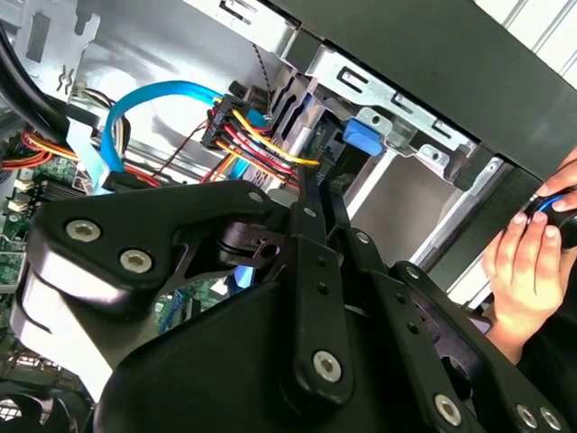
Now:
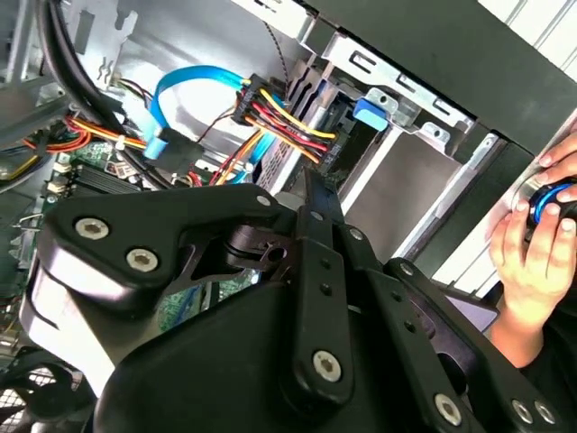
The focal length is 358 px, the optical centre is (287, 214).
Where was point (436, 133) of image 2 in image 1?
[435, 156]
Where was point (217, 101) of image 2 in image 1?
[195, 110]
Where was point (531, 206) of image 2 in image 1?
[528, 218]
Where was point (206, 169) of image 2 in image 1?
[184, 182]
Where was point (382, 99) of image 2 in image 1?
[375, 120]
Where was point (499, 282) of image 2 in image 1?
[491, 294]
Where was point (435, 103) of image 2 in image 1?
[435, 125]
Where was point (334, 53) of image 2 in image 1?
[319, 70]
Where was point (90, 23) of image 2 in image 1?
[46, 27]
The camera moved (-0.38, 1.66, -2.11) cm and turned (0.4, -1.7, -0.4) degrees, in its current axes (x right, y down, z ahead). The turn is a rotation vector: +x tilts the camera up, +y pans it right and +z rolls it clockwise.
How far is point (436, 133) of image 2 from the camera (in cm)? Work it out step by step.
In image 1: (435, 156)
Lens distortion: small
Without the rotation = (435, 156) rotated by (-0.4, 1.7, 0.4) degrees = (448, 159)
Disparity in y = 159 - 133 = 26 px
Pixels from centre = 159 - 214 = -55 px
Depth = (focal length * move down - pixels from centre * move ahead) / disparity = (358 * 1.66 - (-55) * (-2.11)) / 26 = (594.28 - 116.05) / 26 = 478.23 / 26 = 18.4 cm
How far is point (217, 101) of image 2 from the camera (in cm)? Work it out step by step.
In image 1: (195, 110)
Lens distortion: small
Without the rotation = (195, 110) rotated by (-0.4, 1.7, 0.4) degrees = (207, 113)
Disparity in y = 113 - 101 = 12 px
Pixels from centre = 113 - 214 = -101 px
Depth = (focal length * move down - pixels from centre * move ahead) / disparity = (358 * 1.66 - (-101) * (-2.11)) / 12 = (594.28 - 213.11) / 12 = 381.17 / 12 = 31.8 cm
